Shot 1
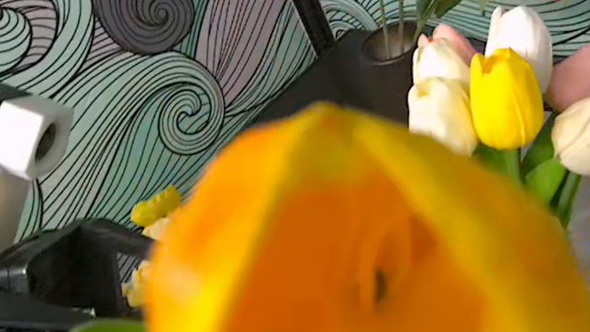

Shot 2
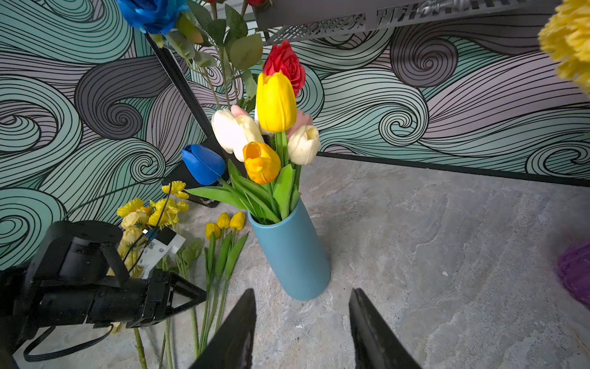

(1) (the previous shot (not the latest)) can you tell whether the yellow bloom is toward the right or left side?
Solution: right
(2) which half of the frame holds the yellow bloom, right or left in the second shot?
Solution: left
